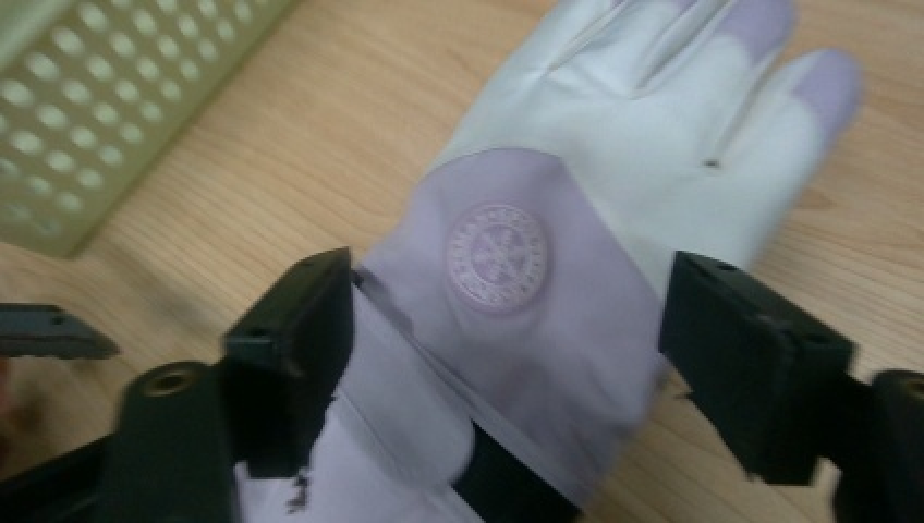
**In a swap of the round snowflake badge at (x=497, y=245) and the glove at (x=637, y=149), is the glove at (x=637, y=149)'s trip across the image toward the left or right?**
left

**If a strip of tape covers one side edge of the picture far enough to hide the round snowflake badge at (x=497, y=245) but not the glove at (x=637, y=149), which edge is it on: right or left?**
left

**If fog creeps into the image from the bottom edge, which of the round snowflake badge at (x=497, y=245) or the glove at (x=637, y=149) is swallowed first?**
the round snowflake badge

